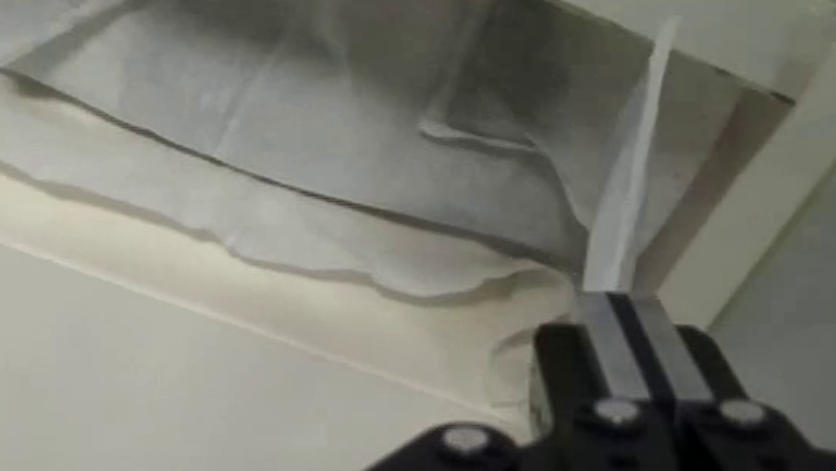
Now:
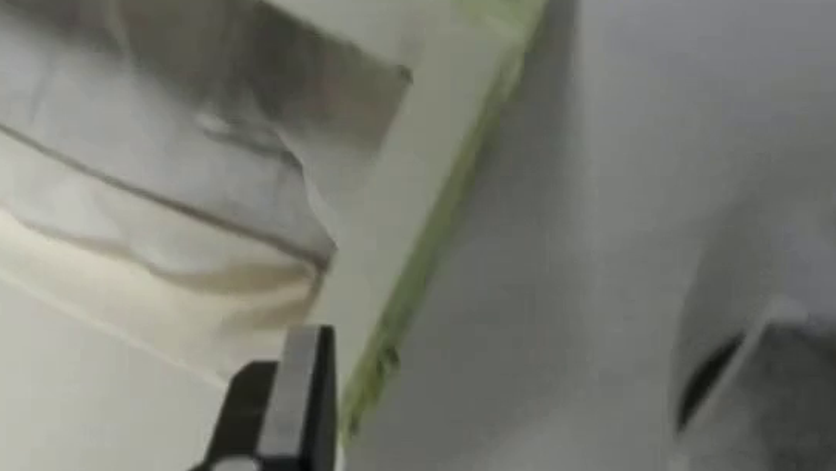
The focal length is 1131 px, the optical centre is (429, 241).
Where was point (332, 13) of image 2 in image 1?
[703, 40]
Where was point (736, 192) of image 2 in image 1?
out of view
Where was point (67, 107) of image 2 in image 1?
[260, 122]
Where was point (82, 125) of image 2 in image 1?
[278, 140]
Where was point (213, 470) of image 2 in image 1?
on the gripper
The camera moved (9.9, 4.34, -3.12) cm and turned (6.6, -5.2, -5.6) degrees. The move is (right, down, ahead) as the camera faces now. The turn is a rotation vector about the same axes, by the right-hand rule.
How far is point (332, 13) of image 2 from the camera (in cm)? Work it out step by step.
In image 1: (703, 40)
Lens distortion: small
With the camera's turn undone = (703, 40) rotated by (-6.6, 5.2, 5.6) degrees = (823, 202)
Disparity in x = 823 - 332 = 491 px
Pixels from centre = 823 - 429 = 394 px
Depth = (focal length * move right - pixels from centre * move ahead) / disparity = (1131 * 9.9 - 394 * (-3.12)) / 491 = (11196.9 - (-1229.28)) / 491 = 12426.18 / 491 = 25.3 cm
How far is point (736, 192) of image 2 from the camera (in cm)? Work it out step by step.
In image 1: out of view, so can't triangulate
Estimated depth ≈ 38.8 cm
